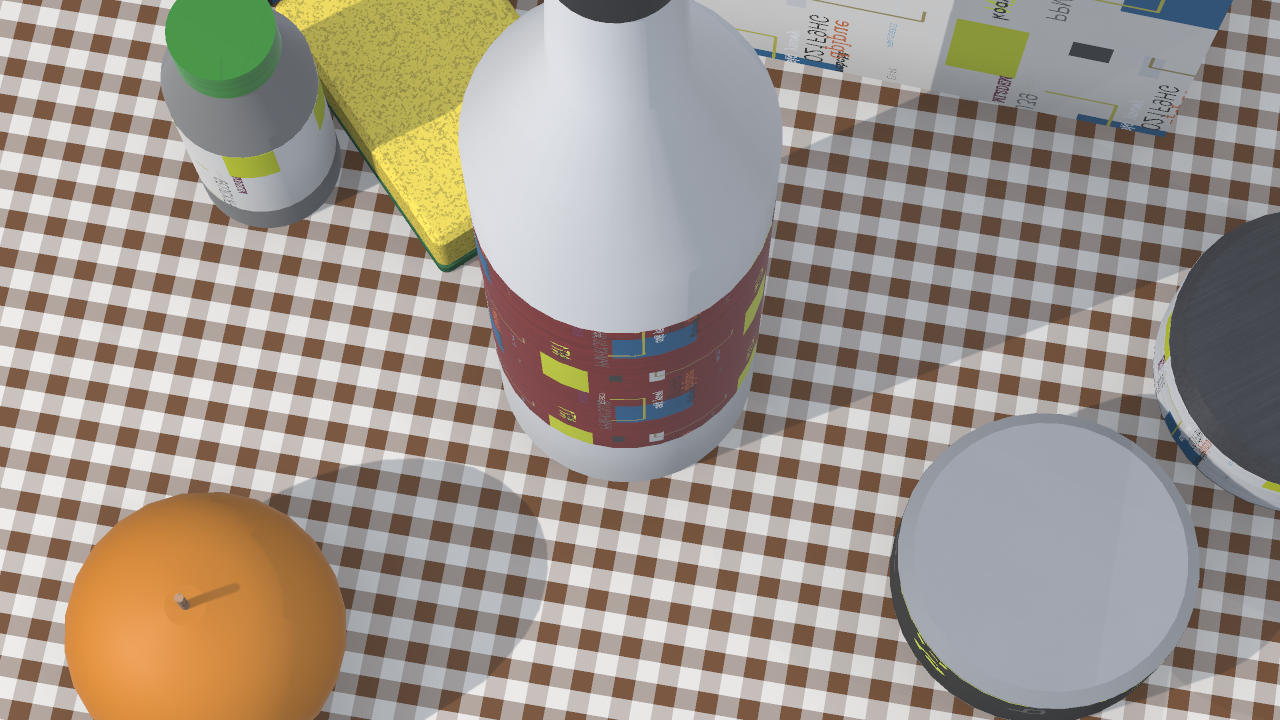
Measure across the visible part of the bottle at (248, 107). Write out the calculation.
True size ≈ 4.2 cm
Edges: (178, 129), (321, 85)
Apparent size = √((321 − 178)² + (129 − 85)²) = 150 px
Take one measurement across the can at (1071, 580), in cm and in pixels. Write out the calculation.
True size ≈ 8.4 cm
Edges: (904, 513), (1186, 626)
Apparent size = √((1186 − 904)² + (626 − 513)²) = 304 px
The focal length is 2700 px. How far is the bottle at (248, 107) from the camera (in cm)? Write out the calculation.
Depth = focal length × true size ÷ apparent size = 2700 × 4.2 ÷ 150 = 75.6 cm
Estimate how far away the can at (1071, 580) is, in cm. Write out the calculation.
Depth = focal length × true size ÷ apparent size = 2700 × 8.4 ÷ 304 = 74.6 cm
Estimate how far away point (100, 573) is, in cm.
72.9
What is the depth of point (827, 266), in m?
0.819
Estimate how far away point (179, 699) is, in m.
0.717
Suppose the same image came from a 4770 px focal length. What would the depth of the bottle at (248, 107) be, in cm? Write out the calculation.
Depth = focal length × true size ÷ apparent size = 4770 × 4.2 ÷ 150 = 133.6 cm
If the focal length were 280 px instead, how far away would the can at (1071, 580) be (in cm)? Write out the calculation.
Depth = focal length × true size ÷ apparent size = 280 × 8.4 ÷ 304 = 7.7 cm
